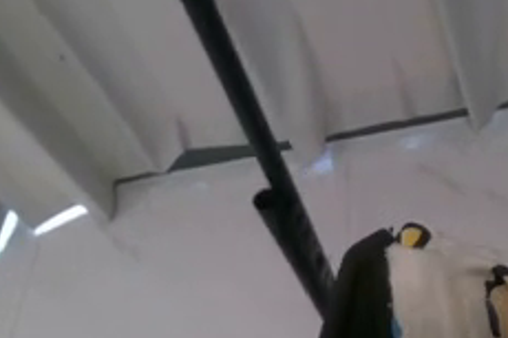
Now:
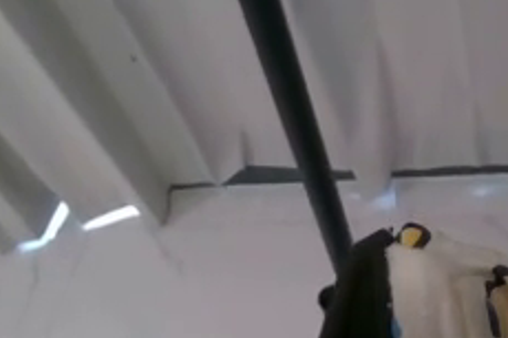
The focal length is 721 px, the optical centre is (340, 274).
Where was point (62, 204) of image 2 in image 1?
[11, 213]
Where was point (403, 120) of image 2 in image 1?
[329, 86]
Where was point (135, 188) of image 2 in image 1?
[82, 187]
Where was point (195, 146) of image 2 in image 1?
[135, 139]
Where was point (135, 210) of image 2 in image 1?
[84, 209]
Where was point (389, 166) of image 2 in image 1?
[323, 132]
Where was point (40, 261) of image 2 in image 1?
out of view
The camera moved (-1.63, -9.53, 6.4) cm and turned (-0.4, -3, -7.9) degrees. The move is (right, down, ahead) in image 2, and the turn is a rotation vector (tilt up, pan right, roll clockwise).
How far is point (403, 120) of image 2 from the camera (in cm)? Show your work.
Match in image 1: (329, 86)
Lens distortion: small
Without the rotation = (329, 86) rotated by (0.4, 3, 7.9) degrees = (393, 83)
Parallax in y = 83 - 120 = -37 px
Pixels from centre = 83 - 274 = -191 px
Depth = (focal length · move down - pixels from centre · move ahead) / parallax = (721 · (-9.53) - (-191) · 6.4) / (-37) = (-6871.13 - (-1222.4)) / (-37) = -5648.73 / (-37) = 152.7 cm
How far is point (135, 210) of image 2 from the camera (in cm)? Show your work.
Match in image 1: (84, 209)
Lens distortion: small
Without the rotation = (84, 209) rotated by (0.4, 3, 7.9) degrees = (137, 174)
Parallax in y = 174 - 210 = -36 px
Pixels from centre = 174 - 274 = -100 px
Depth = (focal length · move down - pixels from centre · move ahead) / parallax = (721 · (-9.53) - (-100) · 6.4) / (-36) = (-6871.13 - (-640)) / (-36) = -6231.13 / (-36) = 173.1 cm
